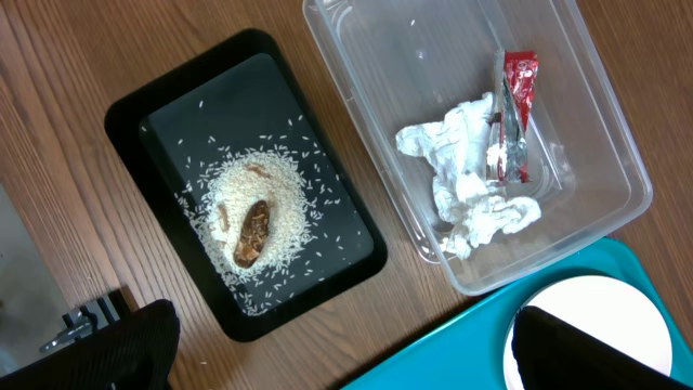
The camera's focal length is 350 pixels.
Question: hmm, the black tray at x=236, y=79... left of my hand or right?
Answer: Left.

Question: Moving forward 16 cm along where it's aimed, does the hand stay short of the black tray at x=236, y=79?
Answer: Yes.

